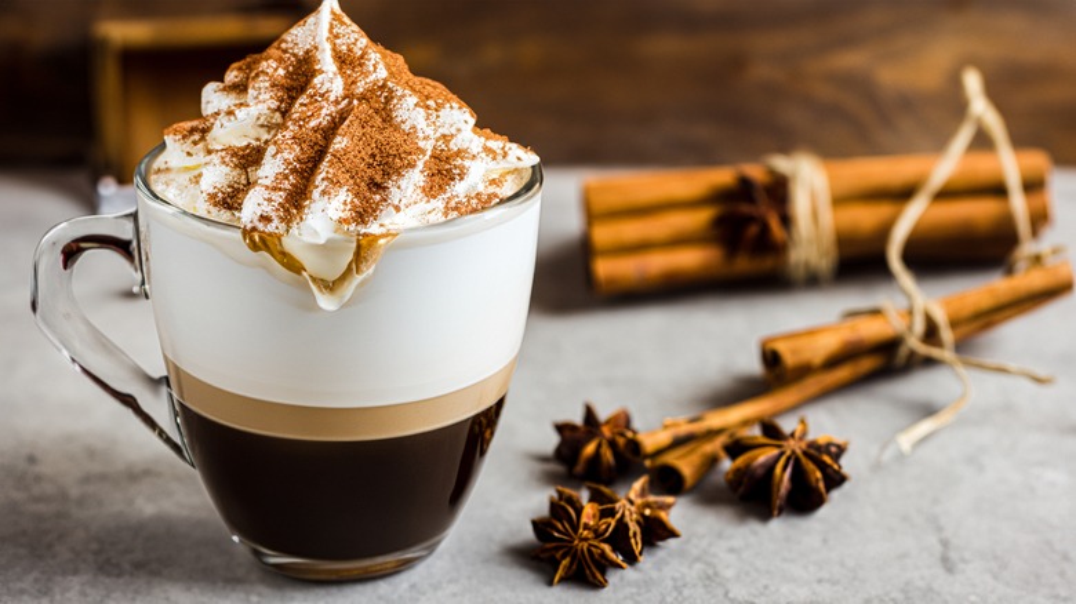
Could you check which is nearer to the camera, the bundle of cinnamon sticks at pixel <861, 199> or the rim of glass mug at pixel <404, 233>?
The closer one is the rim of glass mug.
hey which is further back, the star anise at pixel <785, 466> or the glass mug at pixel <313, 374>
The star anise is more distant.
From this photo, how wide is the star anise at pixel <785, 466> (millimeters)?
Looks like 26 mm.
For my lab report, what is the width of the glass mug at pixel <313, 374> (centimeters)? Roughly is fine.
Approximately 10 cm.
